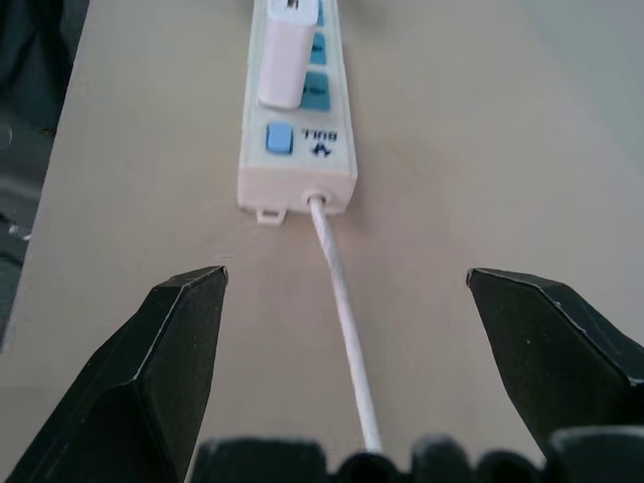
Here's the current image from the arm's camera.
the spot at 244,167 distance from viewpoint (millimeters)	184
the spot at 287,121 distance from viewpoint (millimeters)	203
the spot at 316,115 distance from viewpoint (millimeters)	211
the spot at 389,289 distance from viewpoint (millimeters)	212
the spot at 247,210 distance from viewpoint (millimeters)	225
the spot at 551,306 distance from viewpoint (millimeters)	70
